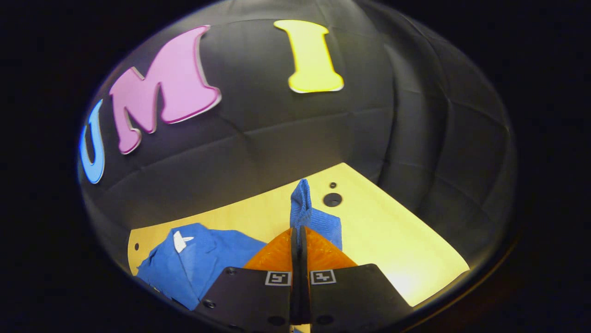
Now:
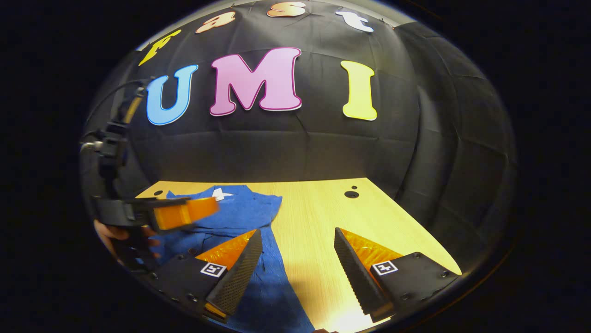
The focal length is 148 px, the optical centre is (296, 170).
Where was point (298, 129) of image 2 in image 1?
[229, 132]
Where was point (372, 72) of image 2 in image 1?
[325, 30]
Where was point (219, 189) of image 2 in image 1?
[177, 234]
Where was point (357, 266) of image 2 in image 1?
on the gripper
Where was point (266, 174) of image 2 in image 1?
[218, 198]
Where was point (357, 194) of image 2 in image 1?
[340, 197]
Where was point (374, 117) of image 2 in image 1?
[340, 85]
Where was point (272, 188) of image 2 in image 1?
[231, 213]
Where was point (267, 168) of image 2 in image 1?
[215, 191]
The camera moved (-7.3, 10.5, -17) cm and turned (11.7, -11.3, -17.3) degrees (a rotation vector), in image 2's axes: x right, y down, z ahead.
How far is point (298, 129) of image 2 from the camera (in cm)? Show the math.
In image 1: (229, 132)
Lens distortion: too large to triangulate
Depth by eye: about 53.3 cm
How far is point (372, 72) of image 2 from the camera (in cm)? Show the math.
In image 1: (325, 30)
Lens distortion: too large to triangulate
Depth by eye: about 43.9 cm
